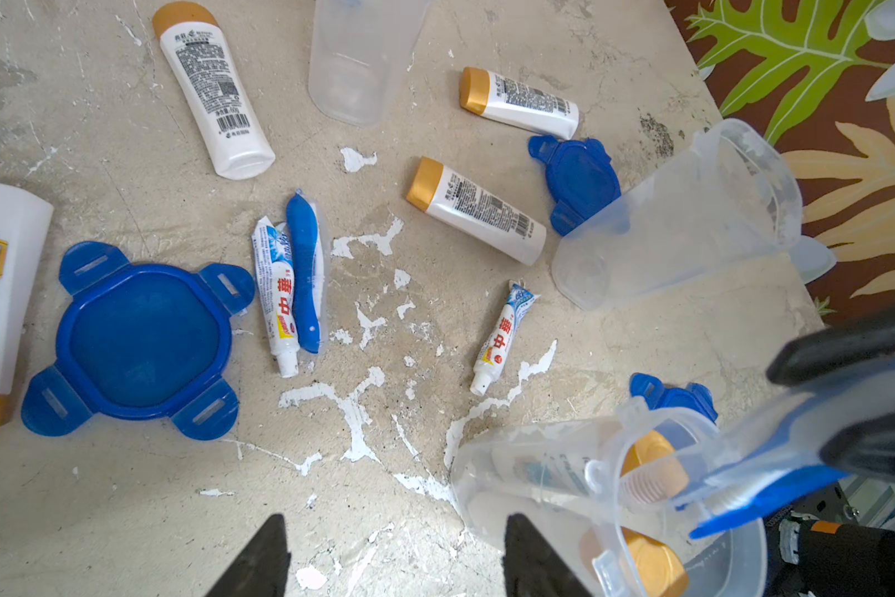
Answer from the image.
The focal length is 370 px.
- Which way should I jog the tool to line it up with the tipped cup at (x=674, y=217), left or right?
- Right
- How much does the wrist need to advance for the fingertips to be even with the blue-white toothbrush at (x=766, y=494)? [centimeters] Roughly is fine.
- About 2 centimeters
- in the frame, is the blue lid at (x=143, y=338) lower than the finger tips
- No
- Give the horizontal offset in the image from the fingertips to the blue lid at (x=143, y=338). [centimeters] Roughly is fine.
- Left by 15 centimeters
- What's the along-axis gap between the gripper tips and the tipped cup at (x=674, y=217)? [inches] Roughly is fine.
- About 7 inches
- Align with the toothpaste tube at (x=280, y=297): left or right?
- Left
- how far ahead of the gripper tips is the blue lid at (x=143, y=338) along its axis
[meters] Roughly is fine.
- About 0.13 meters
